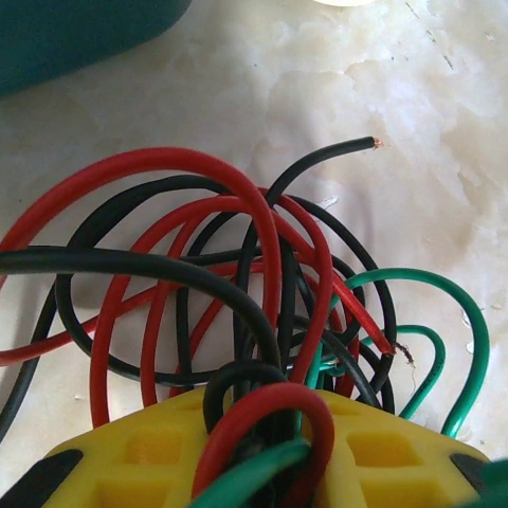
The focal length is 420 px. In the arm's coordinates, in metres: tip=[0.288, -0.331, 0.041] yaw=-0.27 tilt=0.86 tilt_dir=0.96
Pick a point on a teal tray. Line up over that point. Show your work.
Teal tray: pixel (38, 42)
Spot straight below the gripper: (233, 408)
Offset right in the image: about -0.060 m
Offset up in the image: about 0.082 m
Image right, in the arm's axes = (cos(yaw), sin(yaw)) = (cos(-0.27), sin(-0.27)) = (0.964, -0.267)
Image up, in the arm's axes = (-sin(yaw), cos(yaw)) = (0.267, 0.964)
Move = offset right * image right + offset up * image up = -0.060 * (0.964, -0.267) + 0.082 * (0.267, 0.964) = (-0.036, 0.095) m
New position = tip + move = (0.288, -0.331) + (-0.036, 0.095) = (0.252, -0.236) m
Distance to move = sqrt((-0.036)^2 + 0.095^2) = 0.102 m
Lined up before moving (within 0.02 m)? 0.102 >= 0.02, so no
